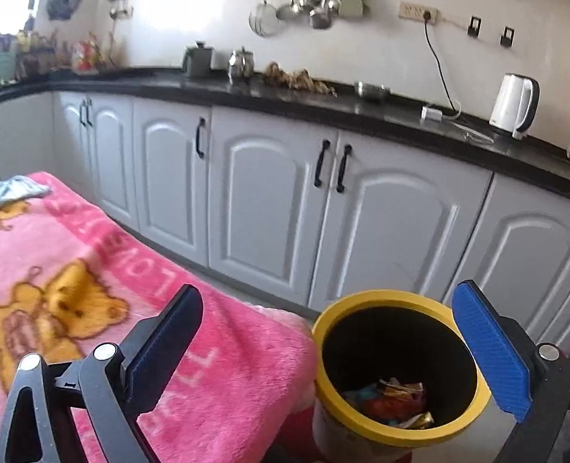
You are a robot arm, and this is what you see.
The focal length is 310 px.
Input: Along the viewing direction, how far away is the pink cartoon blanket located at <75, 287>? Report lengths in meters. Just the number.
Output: 0.326
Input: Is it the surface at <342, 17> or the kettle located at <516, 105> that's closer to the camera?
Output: kettle located at <516, 105>
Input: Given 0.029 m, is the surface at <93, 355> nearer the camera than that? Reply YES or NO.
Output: NO.
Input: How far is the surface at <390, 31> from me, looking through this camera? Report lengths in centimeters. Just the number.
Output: 98.2
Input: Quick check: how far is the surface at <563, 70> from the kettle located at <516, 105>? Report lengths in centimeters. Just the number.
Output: 39.9
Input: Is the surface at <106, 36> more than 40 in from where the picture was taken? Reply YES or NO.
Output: YES.
